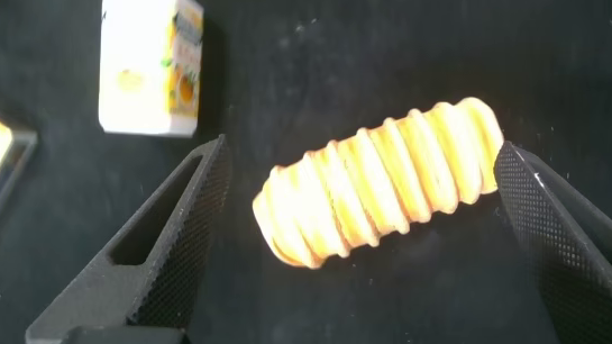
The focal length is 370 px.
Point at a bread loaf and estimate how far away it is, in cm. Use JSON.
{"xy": [377, 183], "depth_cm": 19.1}
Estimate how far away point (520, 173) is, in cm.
11.1
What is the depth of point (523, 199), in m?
0.109
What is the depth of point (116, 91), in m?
0.195
